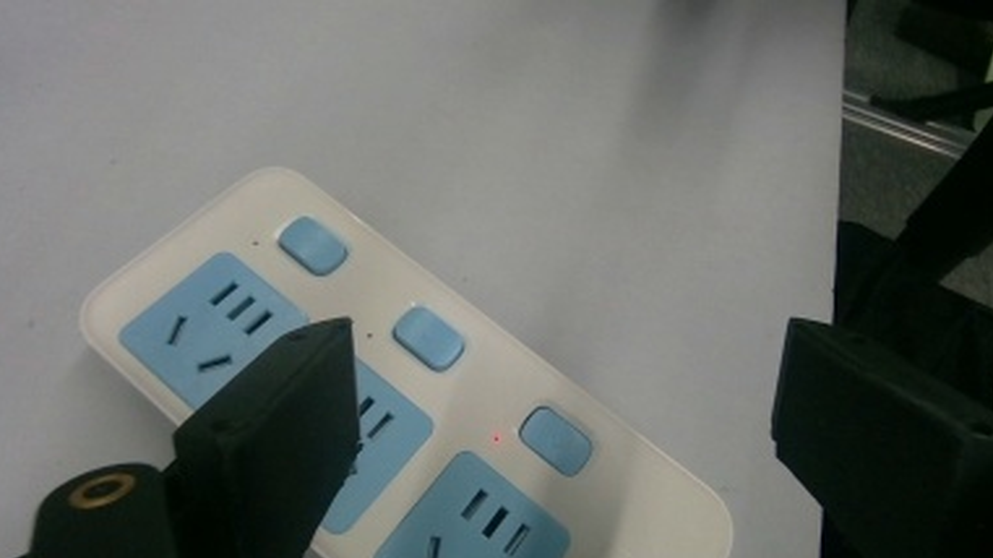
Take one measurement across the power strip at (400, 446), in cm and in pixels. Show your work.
Physical span ~ 6.8 cm
Edges: (321, 550), (494, 325)
Span in the image = sqrt((494 - 321)**2 + (550 - 325)**2) = 284 px
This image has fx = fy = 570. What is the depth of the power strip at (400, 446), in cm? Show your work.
Depth = focal length * physical span / span in the image = 570 * 6.8 / 284 = 13.6 cm
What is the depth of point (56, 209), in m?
0.182
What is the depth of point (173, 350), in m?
0.140
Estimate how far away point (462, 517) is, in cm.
13.2
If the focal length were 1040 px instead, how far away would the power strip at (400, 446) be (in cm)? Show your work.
Depth = focal length * physical span / span in the image = 1040 * 6.8 / 284 = 24.9 cm
